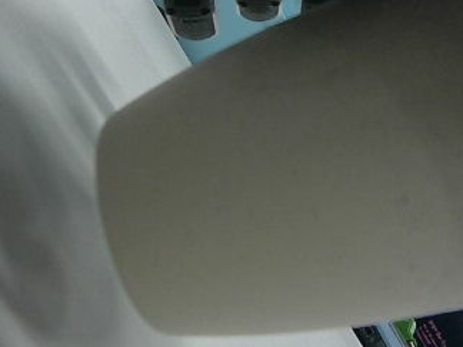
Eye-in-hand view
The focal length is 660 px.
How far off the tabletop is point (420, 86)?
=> Approximately 0.083 m
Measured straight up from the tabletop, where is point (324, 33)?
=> Approximately 0.075 m
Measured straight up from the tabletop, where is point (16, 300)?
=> Approximately 0.000 m
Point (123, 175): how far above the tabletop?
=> Approximately 0.030 m
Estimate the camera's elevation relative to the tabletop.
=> Approximately 0.066 m
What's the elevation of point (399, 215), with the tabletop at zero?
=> Approximately 0.070 m
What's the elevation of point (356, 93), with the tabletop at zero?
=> Approximately 0.074 m
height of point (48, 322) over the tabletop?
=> Approximately 0.000 m
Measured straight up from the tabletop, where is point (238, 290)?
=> Approximately 0.039 m
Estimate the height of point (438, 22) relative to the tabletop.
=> Approximately 0.091 m
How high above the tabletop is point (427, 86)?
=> Approximately 0.084 m
